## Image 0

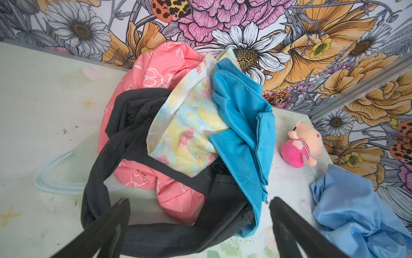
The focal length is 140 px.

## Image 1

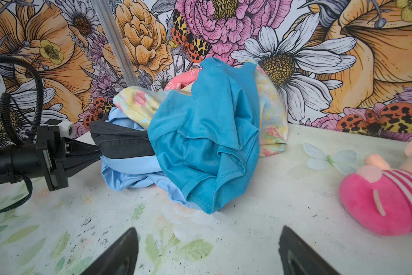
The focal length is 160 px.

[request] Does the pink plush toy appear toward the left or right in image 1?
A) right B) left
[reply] A
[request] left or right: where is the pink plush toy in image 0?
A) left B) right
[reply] B
